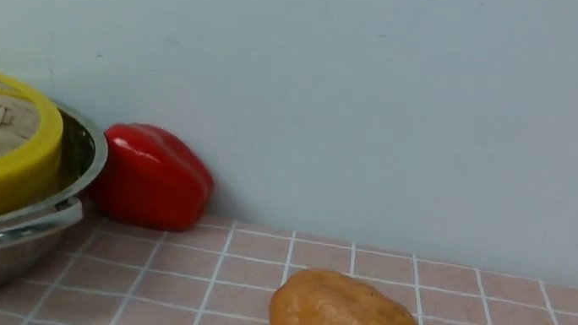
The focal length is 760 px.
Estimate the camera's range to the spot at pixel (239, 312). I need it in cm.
49.0 cm
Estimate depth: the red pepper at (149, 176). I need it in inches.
22.0 in
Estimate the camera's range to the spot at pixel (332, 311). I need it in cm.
41.2 cm
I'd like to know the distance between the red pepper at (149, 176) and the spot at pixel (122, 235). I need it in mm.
50 mm
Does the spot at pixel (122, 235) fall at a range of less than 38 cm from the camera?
no
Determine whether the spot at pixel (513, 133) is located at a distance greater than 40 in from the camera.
no
